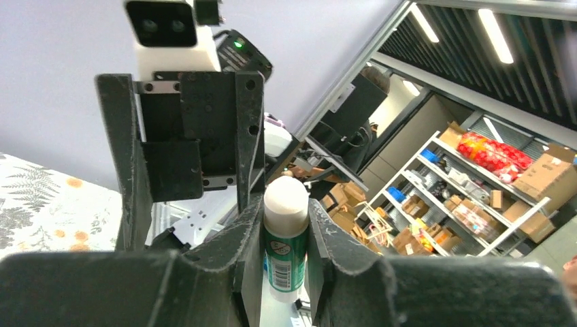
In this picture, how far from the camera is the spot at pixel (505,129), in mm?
3933
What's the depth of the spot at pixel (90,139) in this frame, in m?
0.743
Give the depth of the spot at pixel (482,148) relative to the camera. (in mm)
3511
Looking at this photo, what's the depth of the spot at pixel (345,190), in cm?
342.6
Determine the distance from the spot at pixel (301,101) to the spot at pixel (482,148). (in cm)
348.4
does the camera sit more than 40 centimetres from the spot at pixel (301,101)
yes
